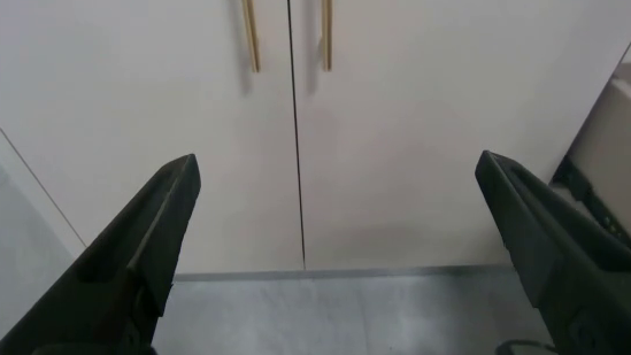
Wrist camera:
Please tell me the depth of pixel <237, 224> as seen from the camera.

26.1 inches, roughly.

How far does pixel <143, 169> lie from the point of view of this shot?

The depth is 21.9 inches.

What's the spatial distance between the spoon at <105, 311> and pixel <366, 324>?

No spoon in view, so I can't say.

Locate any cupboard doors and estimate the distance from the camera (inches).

<429, 144>, 22.0 inches

